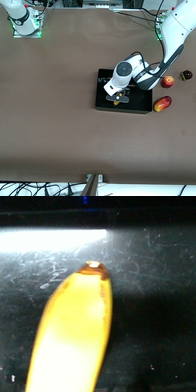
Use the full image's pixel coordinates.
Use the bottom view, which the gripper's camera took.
<question>Please compute the straight-line distance between the tray floor at x=167, y=279 and the banana at x=72, y=350. Reply in plain English.</question>
<answer>Roughly 2.9 inches.</answer>
<question>Identify whichever of pixel x=180, y=216 and the banana at x=72, y=350 lies farther from the camera. Reply in plain English.</question>
<answer>Farther: pixel x=180, y=216</answer>
<question>Tell me the distance from the camera to the tray floor at x=167, y=279. Reply in plain English.</question>
<answer>That's 5.5 inches.</answer>
<question>Need the closer of pixel x=131, y=316 and pixel x=72, y=388 to the camera. Reply in plain English.</question>
<answer>That would be pixel x=72, y=388.</answer>
<question>Give me the range from the camera to pixel x=175, y=235. Reply in plain English.</question>
<answer>The camera is 5.4 inches from pixel x=175, y=235.</answer>
